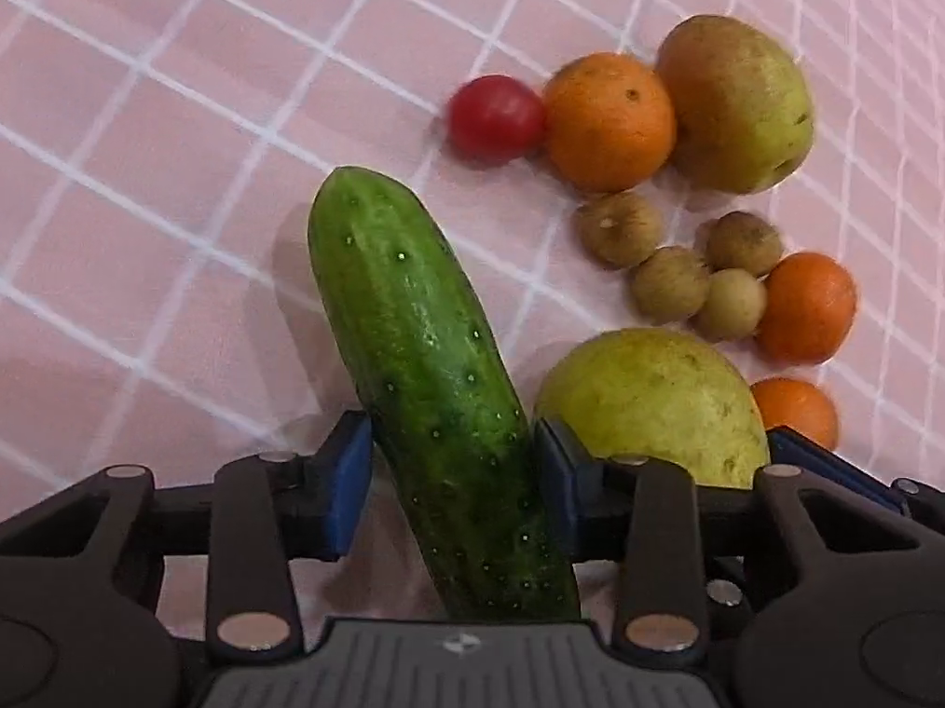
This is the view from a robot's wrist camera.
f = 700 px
For a two-finger grasp, how wide is the small red fruit?
Answer: 3.1 centimeters
Quick one: the pear located at column 744, row 106 or the green cucumber, which is farther out from the camera?
Answer: the pear
If I'm looking through this camera, how far away is the small red fruit?
Answer: 21.3 centimeters
